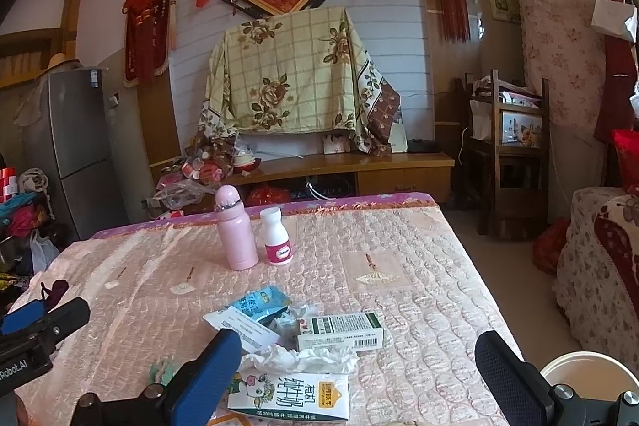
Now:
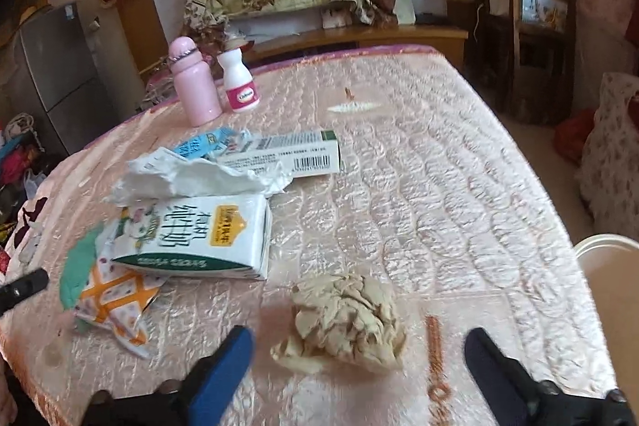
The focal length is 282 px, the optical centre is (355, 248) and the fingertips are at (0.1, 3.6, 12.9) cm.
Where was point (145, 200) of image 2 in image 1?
[258, 372]
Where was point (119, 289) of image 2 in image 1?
out of view
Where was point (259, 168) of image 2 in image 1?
[330, 346]
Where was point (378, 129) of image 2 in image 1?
[400, 305]
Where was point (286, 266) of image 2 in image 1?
[357, 414]
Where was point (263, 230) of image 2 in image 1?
[348, 396]
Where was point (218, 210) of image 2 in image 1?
[320, 384]
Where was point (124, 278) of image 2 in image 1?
[227, 417]
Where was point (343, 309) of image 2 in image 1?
out of view
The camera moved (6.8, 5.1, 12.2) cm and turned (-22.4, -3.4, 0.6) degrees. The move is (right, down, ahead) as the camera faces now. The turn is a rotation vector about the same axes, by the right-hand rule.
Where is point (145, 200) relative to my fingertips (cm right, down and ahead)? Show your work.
Same point in image 1: (258, 372)
Lens distortion: too large to triangulate
Depth by eye ≈ 15.7 cm
Right of the camera ≈ -15.0 cm
Down from the camera ≈ -3.4 cm
From the fingertips = (right, down, depth) − fingertips = (-15.0, -3.4, 15.7) − (0.1, 3.6, 12.9) = (-15.1, -7.0, 2.8) cm
Between the fingers? no
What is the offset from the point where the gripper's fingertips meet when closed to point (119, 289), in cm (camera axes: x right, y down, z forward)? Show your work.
Same point in image 1: out of view, so can't triangulate
Depth by eye ≈ 15.4 cm
Right of the camera ≈ -17.8 cm
Down from the camera ≈ 3.1 cm
From the fingertips = (right, down, depth) − fingertips = (-17.8, 3.1, 15.4) − (0.1, 3.6, 12.9) = (-17.9, -0.5, 2.5) cm
Between the fingers? no
